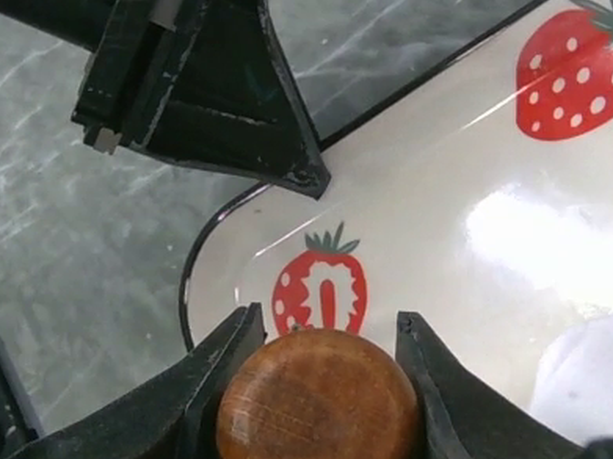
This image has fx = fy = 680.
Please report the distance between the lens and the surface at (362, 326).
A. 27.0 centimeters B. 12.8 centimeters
A.
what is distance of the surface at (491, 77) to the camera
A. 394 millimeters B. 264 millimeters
B.
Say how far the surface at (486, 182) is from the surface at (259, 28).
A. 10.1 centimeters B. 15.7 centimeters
A.
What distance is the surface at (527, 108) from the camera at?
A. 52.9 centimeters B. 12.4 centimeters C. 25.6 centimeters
C.
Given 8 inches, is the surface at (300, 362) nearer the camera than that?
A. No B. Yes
B.
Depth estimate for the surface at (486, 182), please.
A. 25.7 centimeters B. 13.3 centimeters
A.
